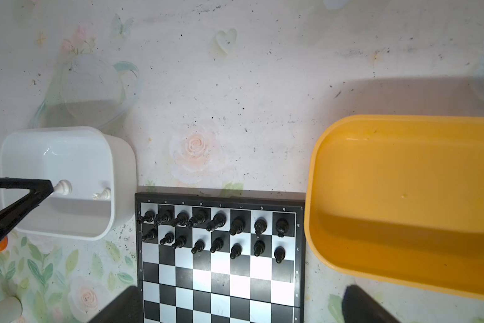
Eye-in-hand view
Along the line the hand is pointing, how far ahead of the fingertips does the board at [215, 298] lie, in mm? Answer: 155
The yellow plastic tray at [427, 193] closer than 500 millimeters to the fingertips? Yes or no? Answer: yes
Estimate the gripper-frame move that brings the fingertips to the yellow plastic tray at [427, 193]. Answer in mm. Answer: right 236, down 47, forward 163
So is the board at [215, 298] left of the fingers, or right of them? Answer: left
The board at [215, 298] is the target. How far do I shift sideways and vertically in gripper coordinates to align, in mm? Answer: left 40, down 221
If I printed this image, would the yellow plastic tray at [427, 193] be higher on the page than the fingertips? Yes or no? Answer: yes
